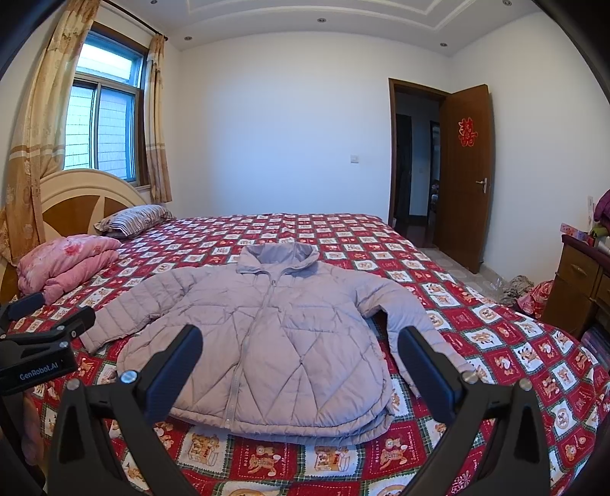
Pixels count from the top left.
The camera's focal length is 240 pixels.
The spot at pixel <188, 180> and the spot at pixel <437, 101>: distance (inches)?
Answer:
Straight line: 129.9 in.
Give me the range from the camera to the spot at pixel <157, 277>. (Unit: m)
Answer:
It's roughly 0.624 m from the lens.
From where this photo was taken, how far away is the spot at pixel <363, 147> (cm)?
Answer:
Around 228.9 cm.
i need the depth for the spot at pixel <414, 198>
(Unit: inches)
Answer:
157.7 in from the camera.
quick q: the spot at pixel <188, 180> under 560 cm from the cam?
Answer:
Yes.
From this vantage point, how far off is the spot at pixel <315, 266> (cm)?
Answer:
75.6 cm, roughly.
